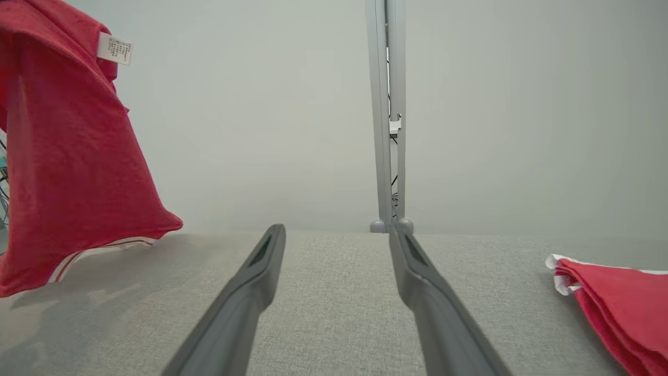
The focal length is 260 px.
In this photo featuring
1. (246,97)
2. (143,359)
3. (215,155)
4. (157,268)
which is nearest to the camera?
(143,359)

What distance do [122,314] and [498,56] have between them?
72.0cm

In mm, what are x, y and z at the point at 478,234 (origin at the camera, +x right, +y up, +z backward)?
(353, -63, -624)

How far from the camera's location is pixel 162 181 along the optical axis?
78.9 cm

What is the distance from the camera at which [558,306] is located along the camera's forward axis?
0.223 metres

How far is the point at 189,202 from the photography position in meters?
0.796

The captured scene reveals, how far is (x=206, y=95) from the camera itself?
0.644m

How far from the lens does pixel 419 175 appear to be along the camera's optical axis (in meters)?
0.609

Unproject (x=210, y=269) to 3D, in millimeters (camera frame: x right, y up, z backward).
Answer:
(-166, -82, -342)

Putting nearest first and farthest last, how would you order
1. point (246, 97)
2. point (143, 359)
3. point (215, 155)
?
1. point (143, 359)
2. point (246, 97)
3. point (215, 155)

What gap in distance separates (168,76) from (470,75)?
28.09 inches

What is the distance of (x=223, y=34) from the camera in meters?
0.574

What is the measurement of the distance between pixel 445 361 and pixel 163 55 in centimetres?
83.4

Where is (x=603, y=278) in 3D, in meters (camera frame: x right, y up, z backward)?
(0.228, -0.060, -0.207)

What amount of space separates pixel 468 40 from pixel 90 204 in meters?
0.682

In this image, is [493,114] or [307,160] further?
[307,160]

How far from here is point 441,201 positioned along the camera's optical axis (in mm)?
619

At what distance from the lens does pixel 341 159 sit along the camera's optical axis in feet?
2.056

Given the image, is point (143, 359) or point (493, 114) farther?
point (493, 114)

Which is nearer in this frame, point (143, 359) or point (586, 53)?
point (143, 359)

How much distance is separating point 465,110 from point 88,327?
69.0cm

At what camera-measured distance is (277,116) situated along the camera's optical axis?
2.044ft

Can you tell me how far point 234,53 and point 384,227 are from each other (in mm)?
552
